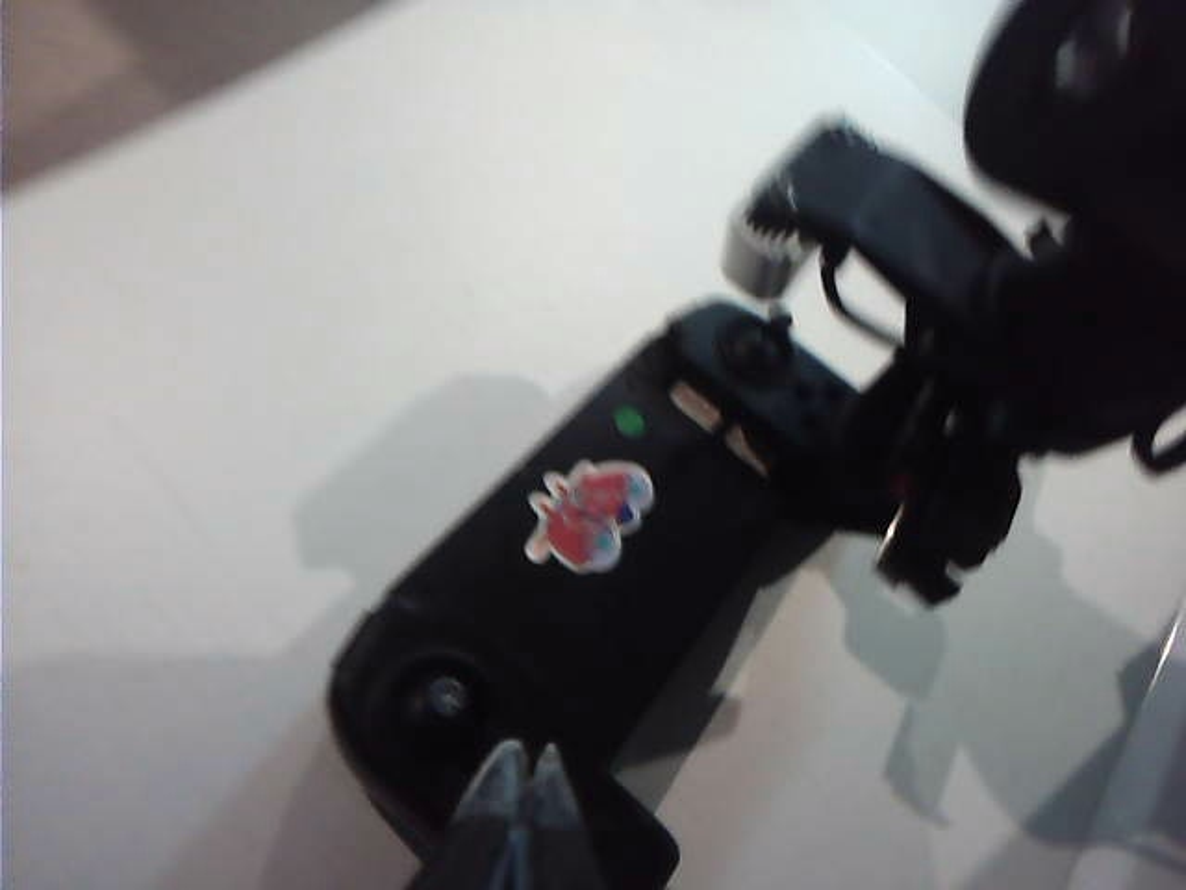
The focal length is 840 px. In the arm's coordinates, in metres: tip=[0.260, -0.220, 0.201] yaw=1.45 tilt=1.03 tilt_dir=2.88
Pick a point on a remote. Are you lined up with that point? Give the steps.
Remote: pixel (593, 555)
Where the gripper would land if lowered vertically: (429, 864)
Gap right in the picture ≈ 0.041 m
Gap up in the picture ≈ 0.089 m
Picture right, in the arm's axes = (cos(yaw), sin(yaw)) = (cos(1.45), sin(1.45)) = (0.121, 0.993)
Picture up, in the arm's axes = (-sin(yaw), cos(yaw)) = (-0.993, 0.121)
Move = gap right · picture right + gap up · picture up = 0.041 · (0.121, 0.993) + 0.089 · (-0.993, 0.121) = (-0.083, 0.051) m
Goal = tip + move = (0.260, -0.220) + (-0.083, 0.051) = (0.177, -0.169) m
Distance to move = √((-0.083)² + 0.051²) = 0.097 m
Lined up (within 0.02 m)? 0.097 ≥ 0.02, so no
